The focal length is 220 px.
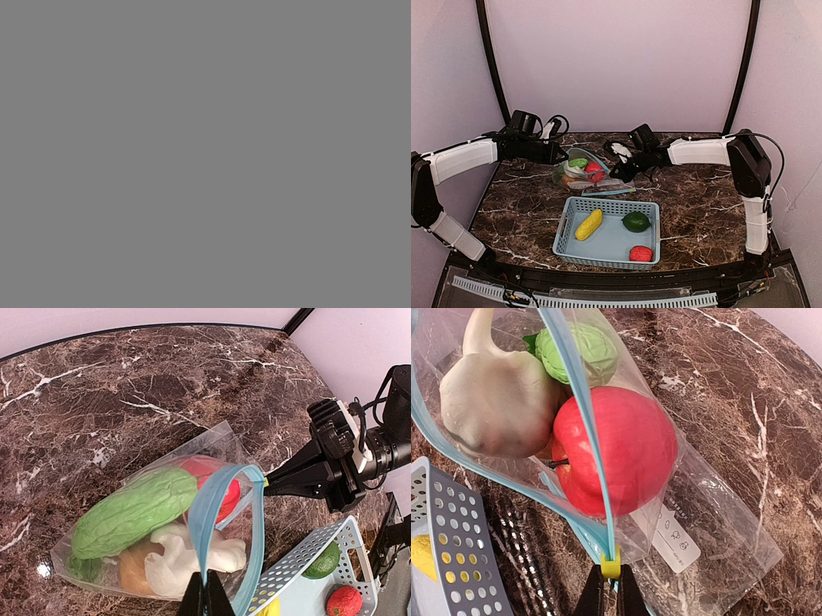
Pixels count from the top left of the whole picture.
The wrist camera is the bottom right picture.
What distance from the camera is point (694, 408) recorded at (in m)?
0.210

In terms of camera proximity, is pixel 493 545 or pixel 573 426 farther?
pixel 493 545

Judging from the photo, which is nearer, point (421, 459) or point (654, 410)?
point (654, 410)

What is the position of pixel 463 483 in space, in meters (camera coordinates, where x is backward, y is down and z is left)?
(-0.225, 0.025, 0.178)

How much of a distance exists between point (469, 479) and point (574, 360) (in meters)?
0.224

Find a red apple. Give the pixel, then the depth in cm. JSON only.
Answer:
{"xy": [616, 449], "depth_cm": 9.8}

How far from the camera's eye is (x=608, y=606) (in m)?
0.156

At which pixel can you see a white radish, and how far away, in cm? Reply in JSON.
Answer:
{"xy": [498, 397], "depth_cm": 10.3}

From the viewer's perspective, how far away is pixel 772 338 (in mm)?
232

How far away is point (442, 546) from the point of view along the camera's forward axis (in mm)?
119

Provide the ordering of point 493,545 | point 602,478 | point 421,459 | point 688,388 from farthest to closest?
point 688,388 → point 493,545 → point 421,459 → point 602,478

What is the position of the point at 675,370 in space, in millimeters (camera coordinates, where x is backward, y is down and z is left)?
(-232, -106, -75)

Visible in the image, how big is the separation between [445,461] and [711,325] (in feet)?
1.397

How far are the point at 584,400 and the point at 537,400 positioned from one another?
0.055 m

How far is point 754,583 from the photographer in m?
0.139

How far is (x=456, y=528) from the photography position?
0.478 ft

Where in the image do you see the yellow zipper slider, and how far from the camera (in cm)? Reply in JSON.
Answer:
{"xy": [611, 567], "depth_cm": 8.1}

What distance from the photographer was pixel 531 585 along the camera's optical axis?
0.171 meters

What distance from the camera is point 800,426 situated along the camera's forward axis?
18.0cm
